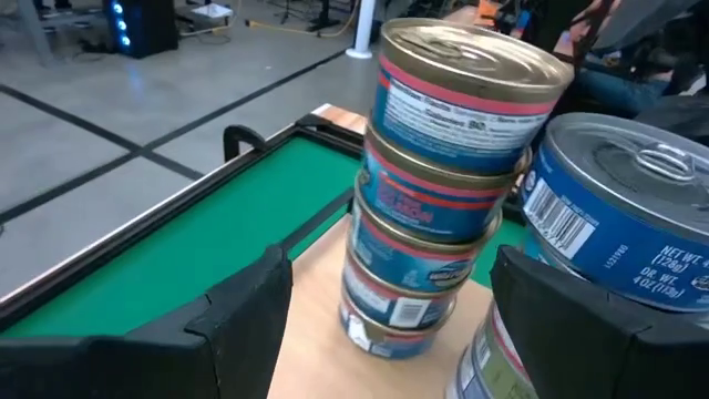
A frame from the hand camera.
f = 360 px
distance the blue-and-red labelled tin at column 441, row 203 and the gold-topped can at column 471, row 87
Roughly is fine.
Straight line: 5cm.
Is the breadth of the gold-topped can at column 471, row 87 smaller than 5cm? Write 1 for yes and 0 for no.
0
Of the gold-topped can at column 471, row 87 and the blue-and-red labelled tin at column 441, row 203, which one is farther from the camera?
The blue-and-red labelled tin is further away.
